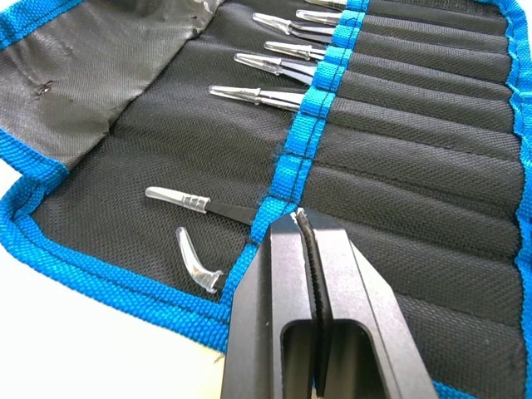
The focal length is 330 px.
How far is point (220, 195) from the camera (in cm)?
12.3
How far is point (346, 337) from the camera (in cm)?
5.9
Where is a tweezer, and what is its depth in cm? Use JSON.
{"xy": [314, 33], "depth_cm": 17.8}
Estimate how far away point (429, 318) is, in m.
0.095
